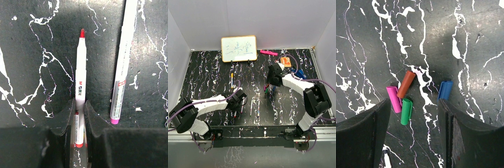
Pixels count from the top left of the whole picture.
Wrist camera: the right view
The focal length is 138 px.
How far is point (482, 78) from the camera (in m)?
0.179
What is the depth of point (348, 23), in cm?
19.0
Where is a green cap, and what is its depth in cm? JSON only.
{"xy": [406, 112], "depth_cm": 20.5}
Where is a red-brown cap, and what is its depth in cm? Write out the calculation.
Pixel: (406, 84)
Edge pixels: (398, 97), (412, 72)
Span in pixels = √((412 − 398)² + (97 − 72)²) = 29 px
Actual span ≈ 4.1 cm
Depth = focal length × actual span / span in pixels = 138 × 4.1 / 29 = 19.5 cm
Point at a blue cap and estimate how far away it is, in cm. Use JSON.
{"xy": [445, 90], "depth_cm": 18.2}
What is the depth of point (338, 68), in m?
0.214
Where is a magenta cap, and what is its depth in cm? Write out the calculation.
Pixel: (393, 99)
Edge pixels: (391, 86), (400, 112)
Span in pixels = √((400 − 391)² + (112 − 86)²) = 28 px
Actual span ≈ 4.2 cm
Depth = focal length × actual span / span in pixels = 138 × 4.2 / 28 = 20.7 cm
